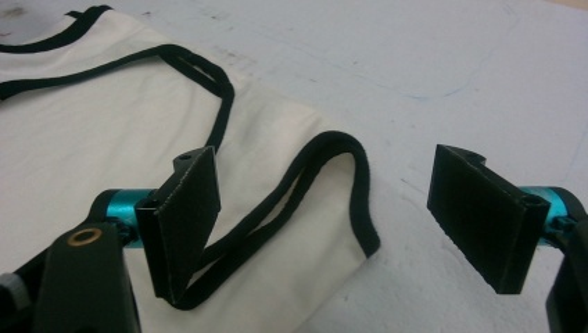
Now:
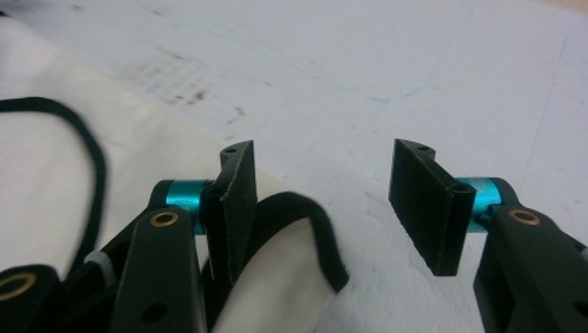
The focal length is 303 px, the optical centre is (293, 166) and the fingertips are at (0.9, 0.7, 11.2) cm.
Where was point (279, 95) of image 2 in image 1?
[321, 90]
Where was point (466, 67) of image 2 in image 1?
[509, 72]
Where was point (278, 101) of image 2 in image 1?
[320, 96]
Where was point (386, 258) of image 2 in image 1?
[419, 238]
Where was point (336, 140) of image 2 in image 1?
[374, 132]
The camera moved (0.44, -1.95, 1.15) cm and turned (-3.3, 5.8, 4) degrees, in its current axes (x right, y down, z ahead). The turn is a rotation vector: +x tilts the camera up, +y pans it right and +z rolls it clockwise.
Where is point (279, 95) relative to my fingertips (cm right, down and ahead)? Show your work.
Match in image 1: (321, 90)
Lens distortion: small
Without the rotation = (321, 90) rotated by (3.3, -5.8, -4) degrees = (284, 71)
Parallax in y = 71 - 95 = -24 px
Pixels from centre = 71 - 166 = -95 px
Depth = (focal length × move down - pixels from centre × move ahead) / parallax = (303 × (-1.95) - (-95) × 1.15) / (-24) = (-590.85 - (-109.25)) / (-24) = -481.6 / (-24) = 20.1 cm
Right of the camera = (x - centre x) × depth / focal length = (279 - 293) × 20.1 / 303 = -0.9 cm
Down from the camera = (y - centre y) × depth / focal length = (95 - 166) × 20.1 / 303 = -4.7 cm
Offset = (right, down, depth) - fingertips = (-0.9, -4.7, 20.1) - (0.9, 0.7, 11.2) = (-1.8, -5.4, 8.9) cm
Is that point where the fingertips would close? no
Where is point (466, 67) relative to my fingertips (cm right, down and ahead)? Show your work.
Match in image 1: (509, 72)
Lens distortion: small
Without the rotation = (509, 72) rotated by (3.3, -5.8, -4) degrees = (462, 46)
Parallax in y = 46 - 67 = -21 px
Pixels from centre = 46 - 166 = -120 px
Depth = (focal length × move down - pixels from centre × move ahead) / parallax = (303 × (-1.95) - (-120) × 1.15) / (-21) = (-590.85 - (-138)) / (-21) = -452.85 / (-21) = 21.6 cm
Right of the camera ≈ 12.5 cm
Down from the camera ≈ -7.1 cm
Offset = (right, down, depth) - fingertips = (12.5, -7.1, 21.6) - (0.9, 0.7, 11.2) = (11.6, -7.8, 10.4) cm
Is that point where the fingertips would close? no
